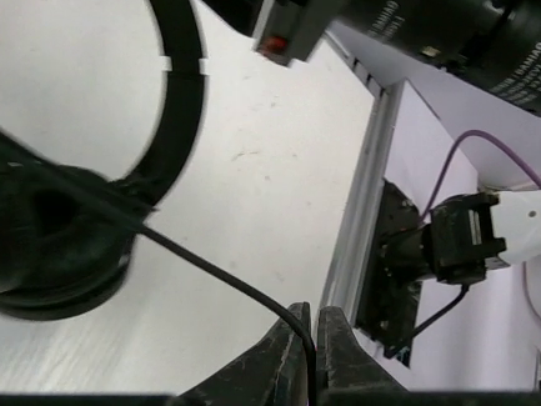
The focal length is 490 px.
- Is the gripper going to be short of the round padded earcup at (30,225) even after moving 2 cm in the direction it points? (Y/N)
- Y.
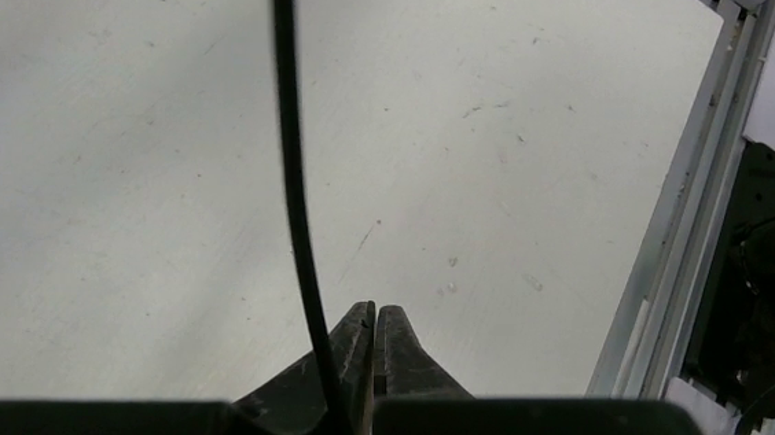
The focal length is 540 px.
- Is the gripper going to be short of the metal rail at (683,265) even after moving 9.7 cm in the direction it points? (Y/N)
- Y.
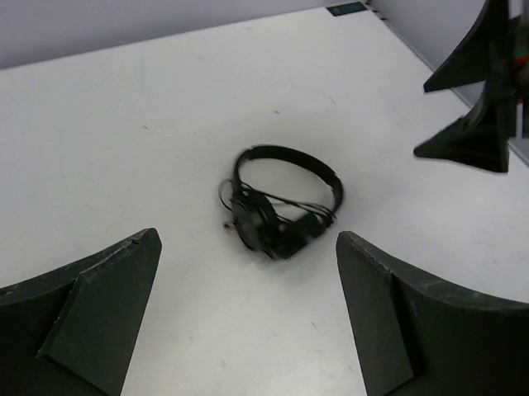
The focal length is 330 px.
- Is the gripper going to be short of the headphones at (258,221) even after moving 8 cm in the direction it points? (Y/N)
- Y.
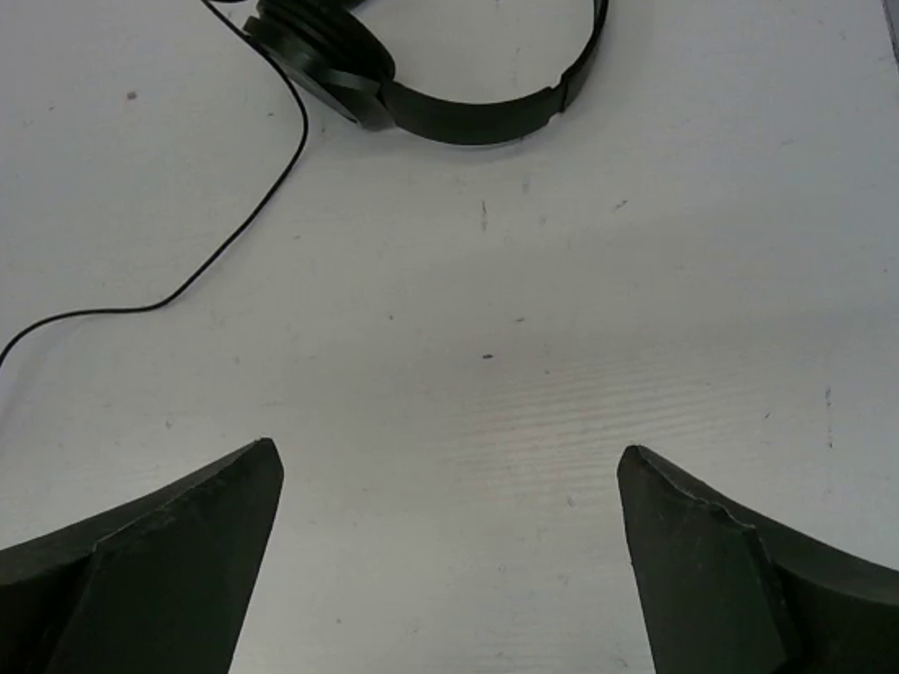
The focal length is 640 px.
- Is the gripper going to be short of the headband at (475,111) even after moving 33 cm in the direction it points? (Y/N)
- N.
